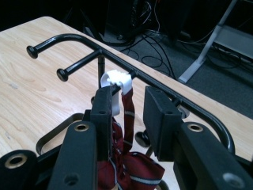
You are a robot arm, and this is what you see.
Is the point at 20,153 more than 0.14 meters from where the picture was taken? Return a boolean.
False
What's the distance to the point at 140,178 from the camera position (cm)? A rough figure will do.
The camera is 20 centimeters from the point at 140,178.
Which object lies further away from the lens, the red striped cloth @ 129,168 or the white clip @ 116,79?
The red striped cloth is further away.
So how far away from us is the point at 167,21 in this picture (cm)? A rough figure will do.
I'd estimate 166 centimeters.
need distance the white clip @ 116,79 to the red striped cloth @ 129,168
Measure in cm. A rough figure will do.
About 13 centimeters, straight-line.
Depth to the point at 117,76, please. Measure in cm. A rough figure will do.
Depth: 14 centimeters.
